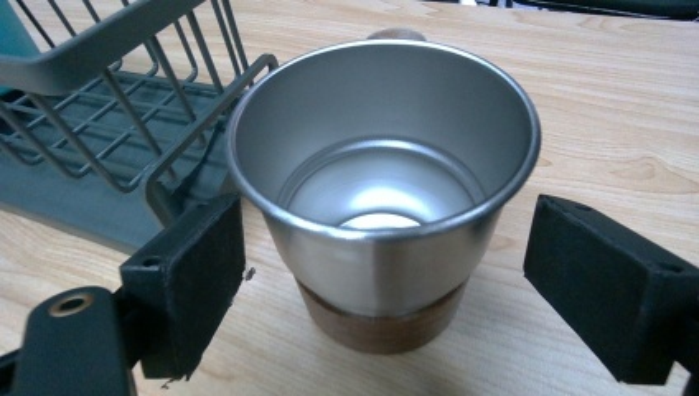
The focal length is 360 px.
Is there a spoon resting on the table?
No, there is no spoon in view.
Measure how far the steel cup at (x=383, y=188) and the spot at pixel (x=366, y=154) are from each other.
Around 16 millimetres.
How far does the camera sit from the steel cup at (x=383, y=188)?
Maybe 146 millimetres.
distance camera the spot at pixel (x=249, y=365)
Its depth is about 134 millimetres.
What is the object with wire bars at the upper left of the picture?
A dark wire rack
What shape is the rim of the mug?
Round
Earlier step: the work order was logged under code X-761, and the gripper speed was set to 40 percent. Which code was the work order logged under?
The work order was logged under code X-761.
